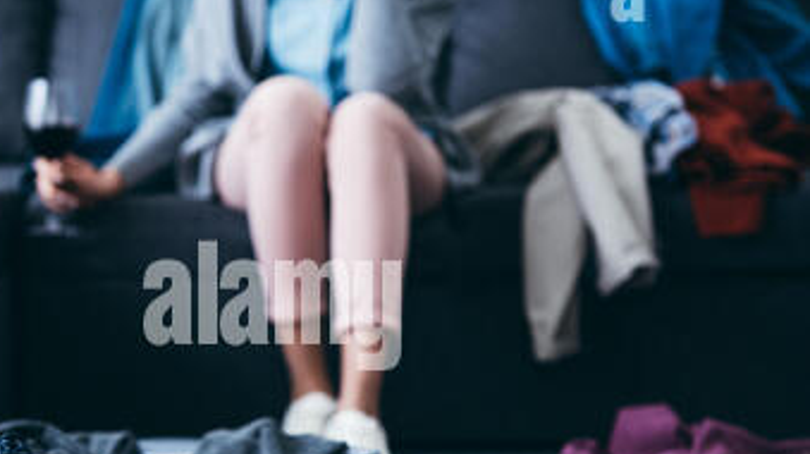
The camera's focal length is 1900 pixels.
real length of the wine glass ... 0.23 meters
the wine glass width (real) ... 0.08 meters
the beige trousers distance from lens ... 3.21 meters
